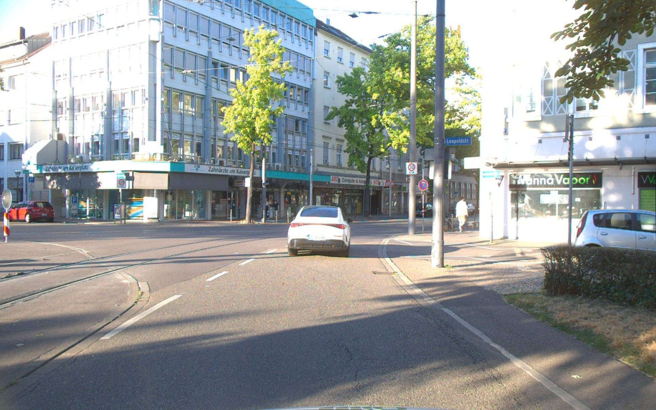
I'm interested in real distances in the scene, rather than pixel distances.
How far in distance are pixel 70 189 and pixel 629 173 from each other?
36.0m

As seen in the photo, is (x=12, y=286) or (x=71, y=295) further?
(x=12, y=286)

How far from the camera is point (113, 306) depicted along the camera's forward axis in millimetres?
8051

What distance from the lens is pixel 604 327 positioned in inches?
268

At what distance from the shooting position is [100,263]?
13559 mm

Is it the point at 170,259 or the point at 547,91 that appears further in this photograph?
the point at 547,91

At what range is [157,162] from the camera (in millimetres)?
37088

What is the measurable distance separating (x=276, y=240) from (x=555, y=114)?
13.4 metres

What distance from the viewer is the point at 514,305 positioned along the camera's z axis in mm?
8520

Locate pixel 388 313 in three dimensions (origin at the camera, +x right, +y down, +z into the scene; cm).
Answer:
(80, 153, 793)

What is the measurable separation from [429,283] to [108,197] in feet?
117

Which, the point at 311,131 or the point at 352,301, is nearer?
the point at 352,301

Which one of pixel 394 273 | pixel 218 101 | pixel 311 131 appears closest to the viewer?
pixel 394 273

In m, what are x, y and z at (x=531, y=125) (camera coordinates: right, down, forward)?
(8.97, -3.28, 24.96)

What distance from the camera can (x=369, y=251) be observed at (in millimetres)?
18931

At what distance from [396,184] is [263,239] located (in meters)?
50.9

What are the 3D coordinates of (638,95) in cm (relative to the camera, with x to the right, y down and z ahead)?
(1256, -417, 2270)

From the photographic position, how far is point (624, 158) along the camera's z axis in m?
22.8

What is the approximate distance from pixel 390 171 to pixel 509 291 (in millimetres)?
53000

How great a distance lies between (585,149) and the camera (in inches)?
936

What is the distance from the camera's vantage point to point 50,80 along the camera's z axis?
1894 inches

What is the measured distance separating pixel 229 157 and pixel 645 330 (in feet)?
139

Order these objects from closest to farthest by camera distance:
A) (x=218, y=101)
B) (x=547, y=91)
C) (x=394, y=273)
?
(x=394, y=273)
(x=547, y=91)
(x=218, y=101)
